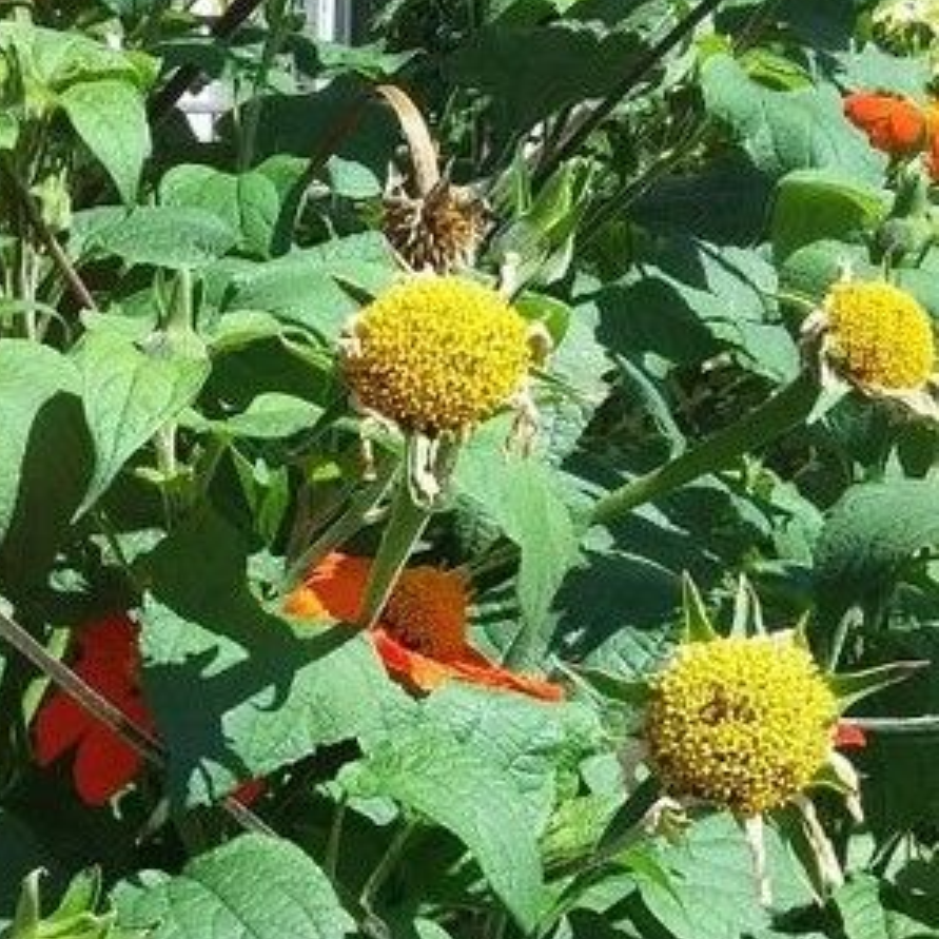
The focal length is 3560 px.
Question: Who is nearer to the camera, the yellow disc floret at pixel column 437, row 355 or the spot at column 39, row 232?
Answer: The yellow disc floret at pixel column 437, row 355

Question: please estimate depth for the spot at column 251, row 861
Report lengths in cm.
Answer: ~50.2 cm

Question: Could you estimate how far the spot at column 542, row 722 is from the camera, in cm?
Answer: ~51.1 cm

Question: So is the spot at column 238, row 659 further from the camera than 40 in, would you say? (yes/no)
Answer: No

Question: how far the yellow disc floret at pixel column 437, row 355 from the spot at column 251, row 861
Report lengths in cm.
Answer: ~7.9 cm

